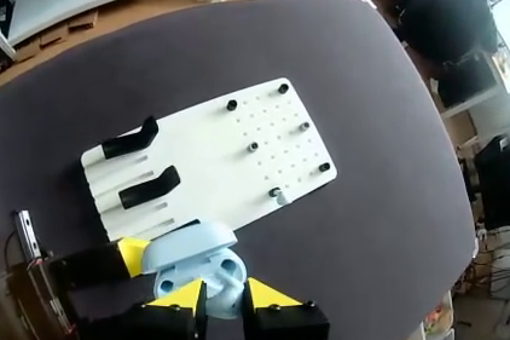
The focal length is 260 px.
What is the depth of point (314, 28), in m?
0.378
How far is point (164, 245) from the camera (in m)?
0.113
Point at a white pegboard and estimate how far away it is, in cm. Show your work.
Position in the image: (227, 180)
Edges: (185, 110), (232, 227)
Size in the image = √((232 - 185)² + (227 - 110)²) = 126 px
Real size ≈ 15.3 cm
Distance from the camera = focal length × real size / size in the image = 260 × 15.3 / 126 = 31.6 cm
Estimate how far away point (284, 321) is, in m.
0.078
